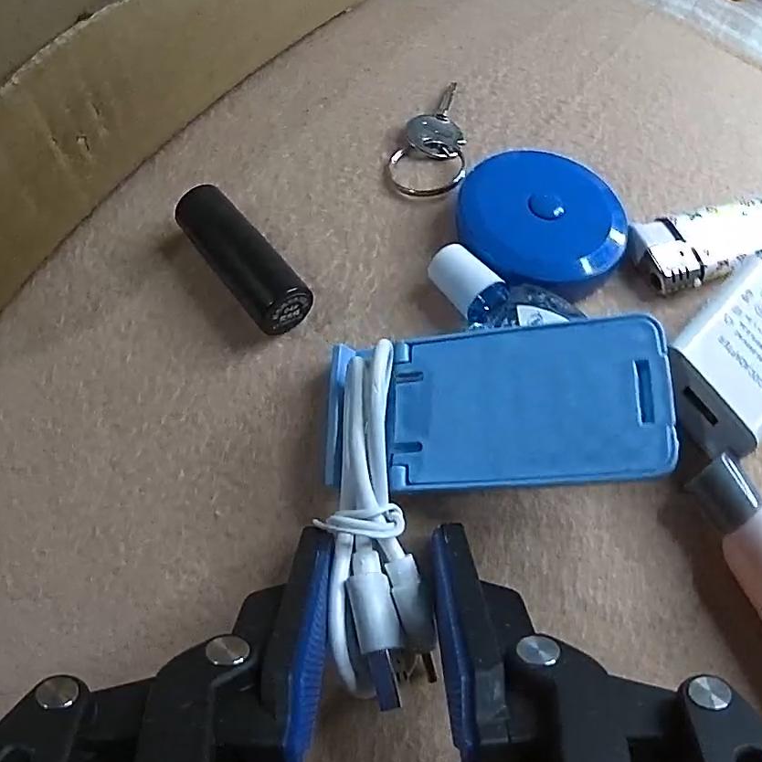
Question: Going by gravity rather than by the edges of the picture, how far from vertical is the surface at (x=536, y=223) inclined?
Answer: About 88 deg

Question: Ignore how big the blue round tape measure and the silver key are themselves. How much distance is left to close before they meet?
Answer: About 1.9 cm

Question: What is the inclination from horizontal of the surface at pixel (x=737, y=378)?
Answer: About 2 deg

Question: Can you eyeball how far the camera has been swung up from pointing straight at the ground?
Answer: About 24 deg

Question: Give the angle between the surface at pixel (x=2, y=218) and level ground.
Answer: About 82 deg

